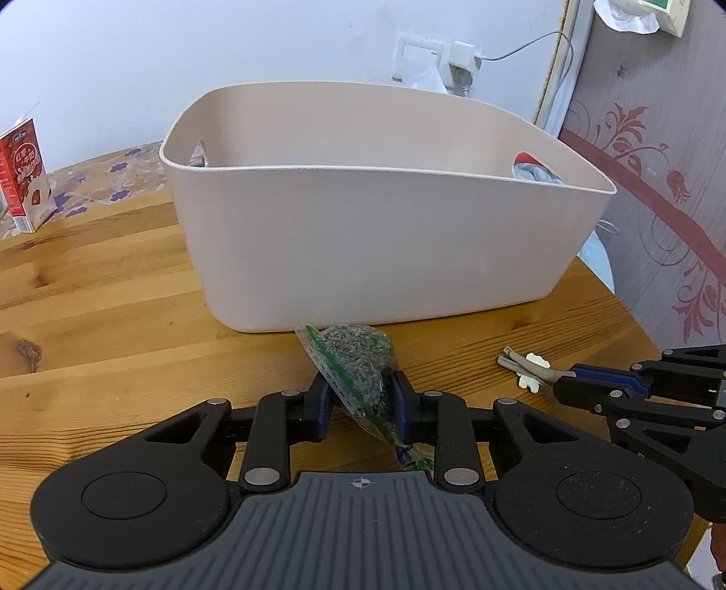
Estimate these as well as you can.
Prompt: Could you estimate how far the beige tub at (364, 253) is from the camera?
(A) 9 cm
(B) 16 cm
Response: (B)

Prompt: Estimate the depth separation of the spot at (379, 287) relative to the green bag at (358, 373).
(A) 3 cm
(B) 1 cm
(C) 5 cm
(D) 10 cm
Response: (C)

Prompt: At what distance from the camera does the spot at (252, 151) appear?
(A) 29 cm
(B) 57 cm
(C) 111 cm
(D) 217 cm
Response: (A)

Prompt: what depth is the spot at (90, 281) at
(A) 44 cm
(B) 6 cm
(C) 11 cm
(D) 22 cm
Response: (D)

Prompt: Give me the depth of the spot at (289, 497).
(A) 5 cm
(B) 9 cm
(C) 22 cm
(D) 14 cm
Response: (A)

